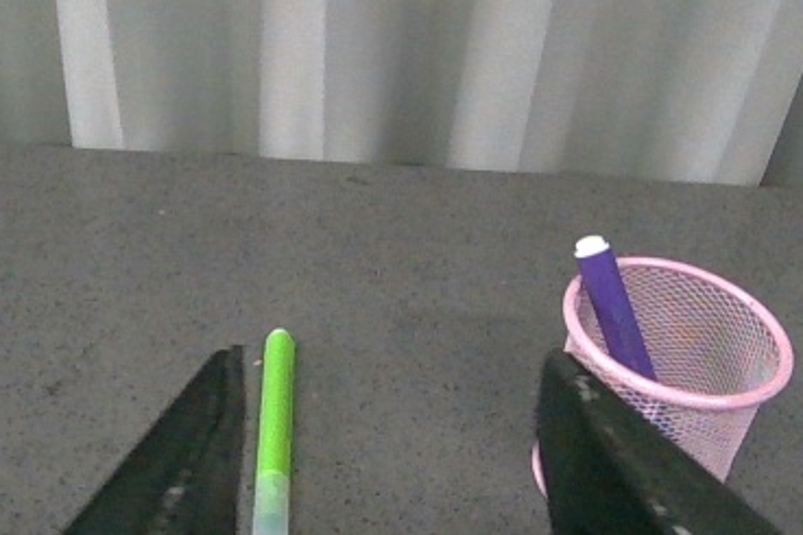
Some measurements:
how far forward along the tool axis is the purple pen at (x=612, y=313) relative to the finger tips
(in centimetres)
Roughly 21.7 cm ahead of the tips.
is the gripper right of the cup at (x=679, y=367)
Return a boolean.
False
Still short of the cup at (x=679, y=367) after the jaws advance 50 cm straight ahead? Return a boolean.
False
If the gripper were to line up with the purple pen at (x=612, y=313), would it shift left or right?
Should be right.
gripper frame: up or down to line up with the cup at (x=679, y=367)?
In the tool frame, the vertical direction toward the cup at (x=679, y=367) is down.
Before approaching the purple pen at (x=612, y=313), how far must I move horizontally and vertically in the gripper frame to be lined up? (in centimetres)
Move the gripper 12.2 cm to the right and 15.5 cm down.
